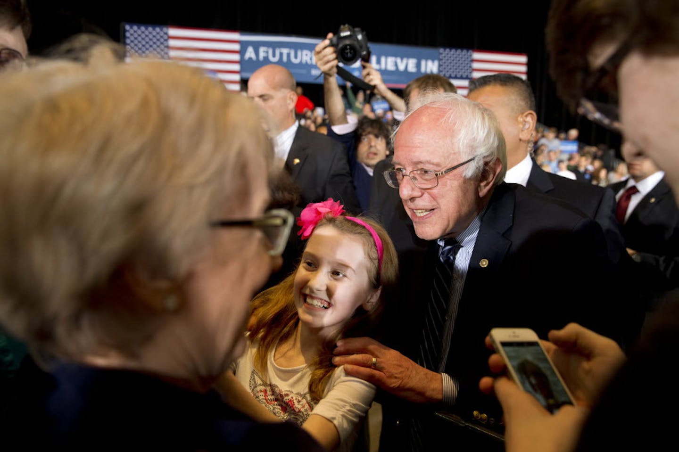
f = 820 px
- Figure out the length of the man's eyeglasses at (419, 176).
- Along its longest axis, the man's eyeglasses at (419, 176) measures 16 cm.
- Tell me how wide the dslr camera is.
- The span of the dslr camera from edge to edge is 12 cm.
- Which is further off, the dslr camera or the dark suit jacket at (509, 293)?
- Of the dslr camera and the dark suit jacket at (509, 293), the one farther from the camera is the dslr camera.
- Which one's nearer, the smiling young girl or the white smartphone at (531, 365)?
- When the smiling young girl and the white smartphone at (531, 365) are compared by distance to the camera, the closer is the white smartphone.
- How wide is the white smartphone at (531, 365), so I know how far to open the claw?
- The width of the white smartphone at (531, 365) is 5 cm.
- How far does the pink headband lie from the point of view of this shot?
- Seen from the camera, the pink headband lies at a depth of 147 cm.
